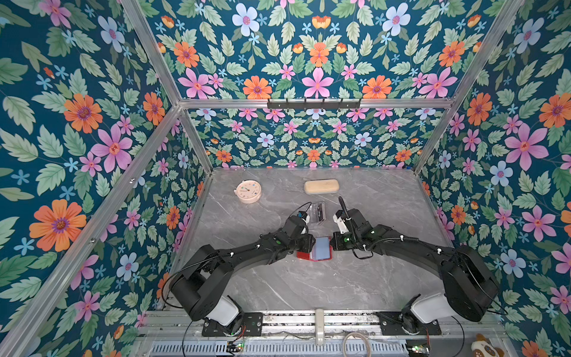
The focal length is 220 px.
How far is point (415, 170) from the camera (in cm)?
124.5
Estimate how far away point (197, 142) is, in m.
1.103
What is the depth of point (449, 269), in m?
0.445
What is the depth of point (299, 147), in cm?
116.0
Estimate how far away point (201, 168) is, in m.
1.227
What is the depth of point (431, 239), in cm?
97.5
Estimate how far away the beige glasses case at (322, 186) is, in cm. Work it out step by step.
Opposite edges: (304, 186), (339, 186)
Real size ≈ 18.0 cm
Size in pixels = 339 − 304 = 35 px
Depth = focal length × real size / size in pixels = 220 × 18.0 / 35 = 113.1 cm
